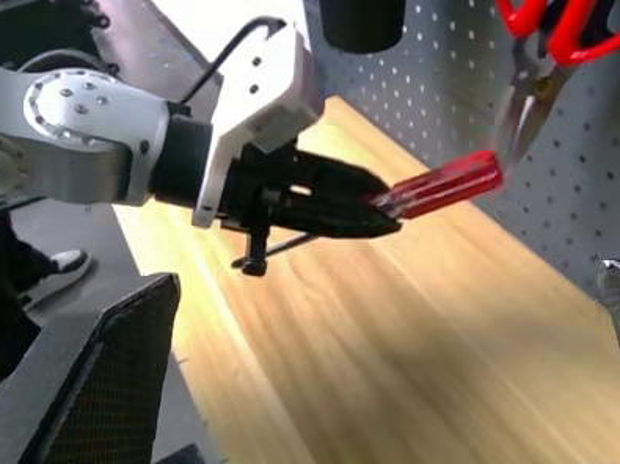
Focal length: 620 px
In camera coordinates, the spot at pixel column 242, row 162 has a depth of 0.32 m.
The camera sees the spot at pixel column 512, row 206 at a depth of 0.51 m.
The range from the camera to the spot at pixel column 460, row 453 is 0.38 m.
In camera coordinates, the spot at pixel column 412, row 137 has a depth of 0.63 m.
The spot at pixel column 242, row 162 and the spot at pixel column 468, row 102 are 0.26 m apart.
